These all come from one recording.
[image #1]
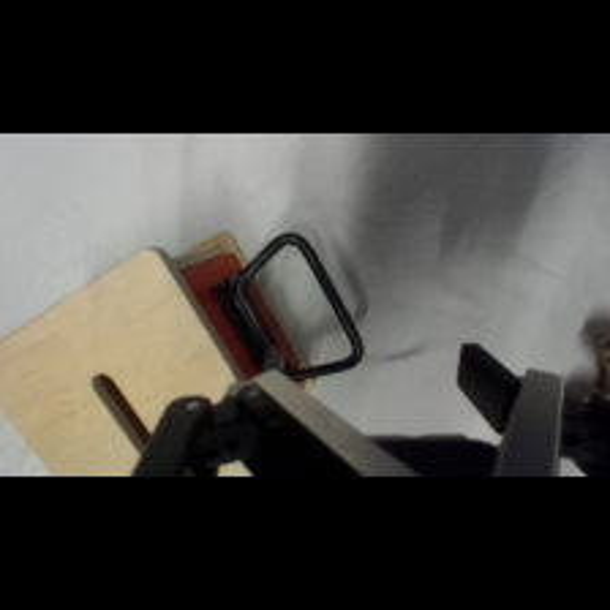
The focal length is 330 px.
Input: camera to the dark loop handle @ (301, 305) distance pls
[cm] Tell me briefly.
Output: 27.8 centimetres or so.
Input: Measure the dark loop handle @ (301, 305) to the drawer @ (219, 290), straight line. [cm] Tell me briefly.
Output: Around 8.3 centimetres, point to point.
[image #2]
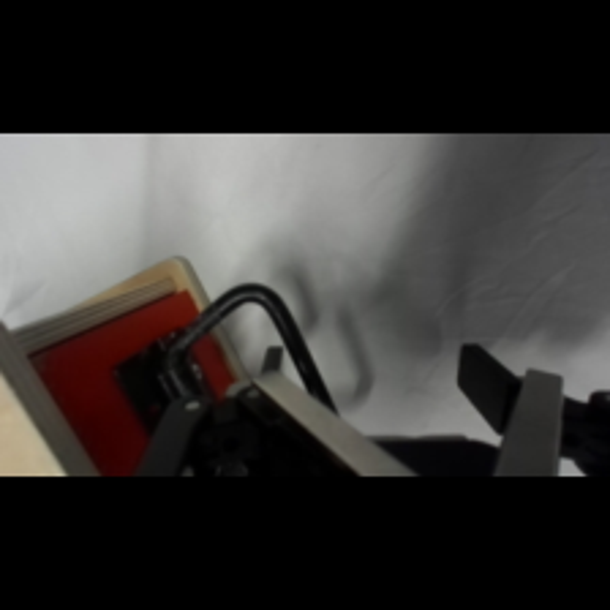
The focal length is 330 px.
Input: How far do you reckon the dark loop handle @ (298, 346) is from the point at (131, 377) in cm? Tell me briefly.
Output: Somewhere around 6.8 centimetres.
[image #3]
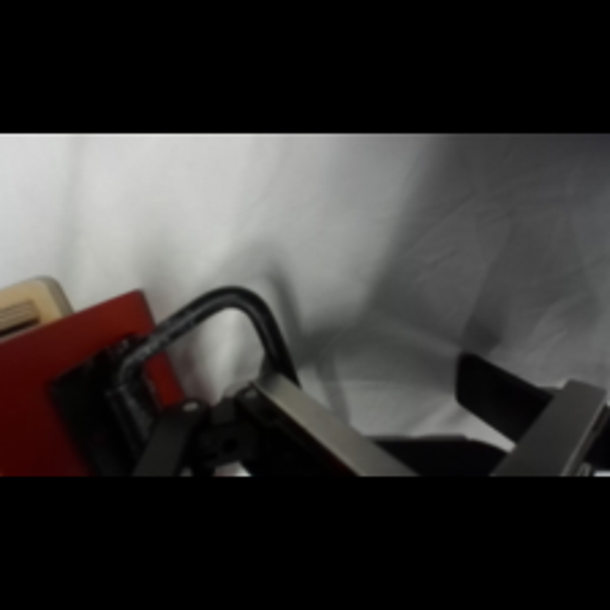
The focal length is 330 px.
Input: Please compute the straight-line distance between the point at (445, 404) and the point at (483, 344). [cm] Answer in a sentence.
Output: It's about 3.2 centimetres.
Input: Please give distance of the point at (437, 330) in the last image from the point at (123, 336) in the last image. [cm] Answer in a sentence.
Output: It's about 12.8 centimetres.
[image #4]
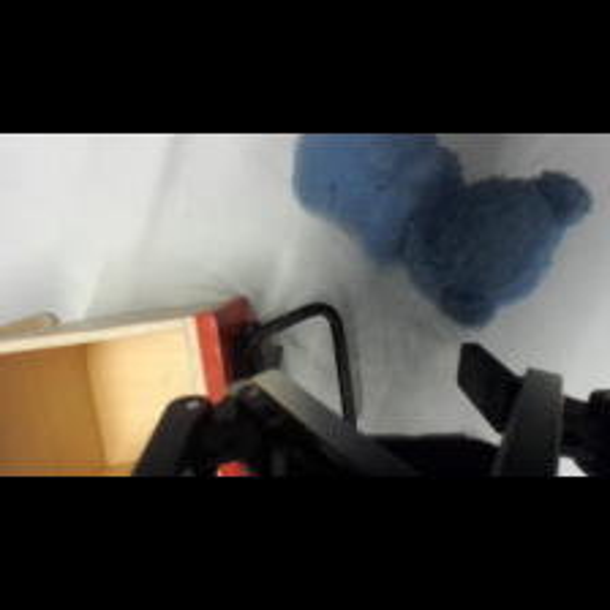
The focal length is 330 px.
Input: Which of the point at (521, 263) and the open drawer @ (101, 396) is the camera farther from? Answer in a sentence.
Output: The open drawer @ (101, 396) is the farther one.
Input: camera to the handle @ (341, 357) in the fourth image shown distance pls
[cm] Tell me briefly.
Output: Around 22.8 centimetres.
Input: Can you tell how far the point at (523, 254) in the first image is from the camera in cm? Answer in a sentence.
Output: It's roughly 24.1 centimetres from the lens.
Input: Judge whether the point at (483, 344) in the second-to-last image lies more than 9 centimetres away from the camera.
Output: yes
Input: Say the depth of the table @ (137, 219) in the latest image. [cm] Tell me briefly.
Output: Close to 23.6 centimetres.
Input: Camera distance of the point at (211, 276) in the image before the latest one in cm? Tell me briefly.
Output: Somewhere near 14.9 centimetres.
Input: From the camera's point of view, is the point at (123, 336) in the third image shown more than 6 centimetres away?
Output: yes
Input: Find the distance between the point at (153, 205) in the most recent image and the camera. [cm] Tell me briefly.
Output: 23.4 centimetres, roughly.
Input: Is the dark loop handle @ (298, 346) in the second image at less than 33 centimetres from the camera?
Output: yes
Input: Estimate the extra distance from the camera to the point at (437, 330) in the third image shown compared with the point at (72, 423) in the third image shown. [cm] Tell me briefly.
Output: 3.6 centimetres behind.
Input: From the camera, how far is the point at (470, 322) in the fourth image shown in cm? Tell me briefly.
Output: About 15.6 centimetres from the camera.
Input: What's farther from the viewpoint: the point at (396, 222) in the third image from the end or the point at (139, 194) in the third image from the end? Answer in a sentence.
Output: The point at (139, 194) in the third image from the end is the farther one.
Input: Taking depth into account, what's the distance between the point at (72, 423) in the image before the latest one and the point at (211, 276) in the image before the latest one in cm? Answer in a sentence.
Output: They're about 7.5 centimetres apart.
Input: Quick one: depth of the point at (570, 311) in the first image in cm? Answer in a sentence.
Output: It's roughly 24.7 centimetres from the lens.
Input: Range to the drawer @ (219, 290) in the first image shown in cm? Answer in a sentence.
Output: The camera is 21.5 centimetres from the drawer @ (219, 290) in the first image shown.
